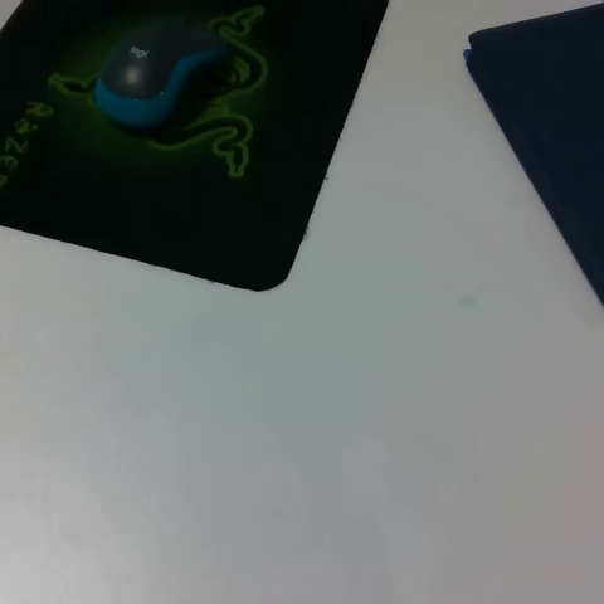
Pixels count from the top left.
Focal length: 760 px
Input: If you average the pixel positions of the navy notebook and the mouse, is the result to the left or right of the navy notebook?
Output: left
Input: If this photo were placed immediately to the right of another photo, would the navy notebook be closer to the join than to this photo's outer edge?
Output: no
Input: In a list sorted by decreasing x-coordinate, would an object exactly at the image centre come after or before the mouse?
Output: before
